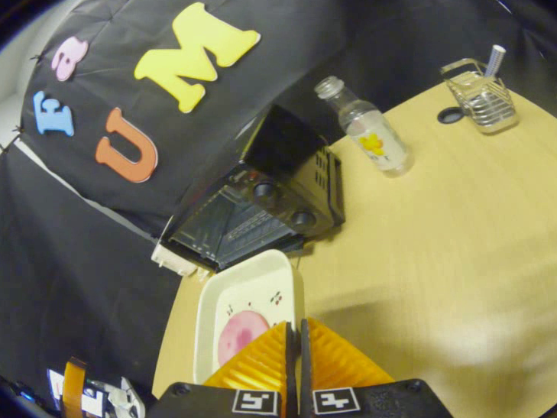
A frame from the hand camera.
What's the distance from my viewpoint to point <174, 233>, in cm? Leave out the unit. 47.7
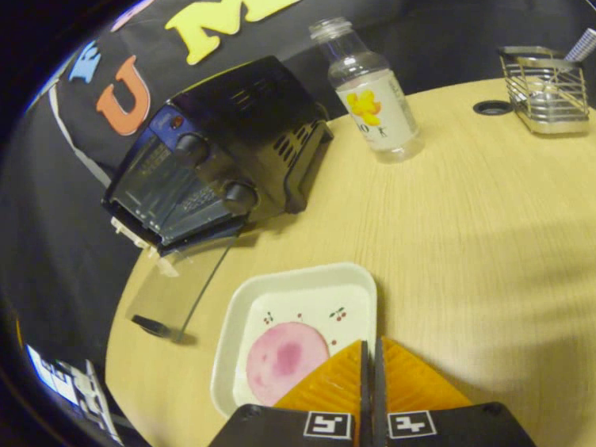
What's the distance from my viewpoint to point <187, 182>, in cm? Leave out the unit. 53.3
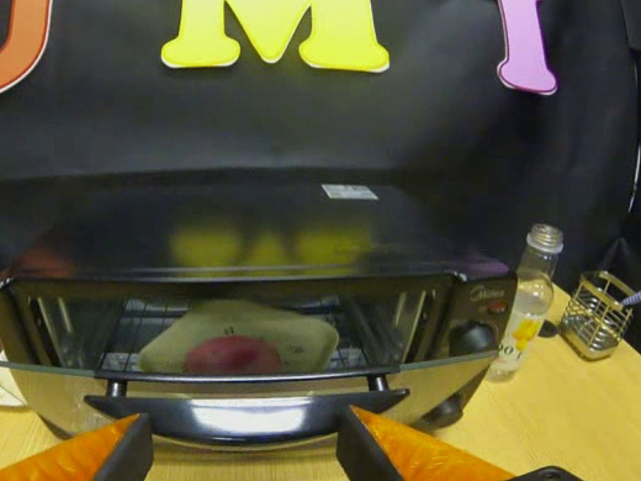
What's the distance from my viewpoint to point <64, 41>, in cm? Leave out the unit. 39.8
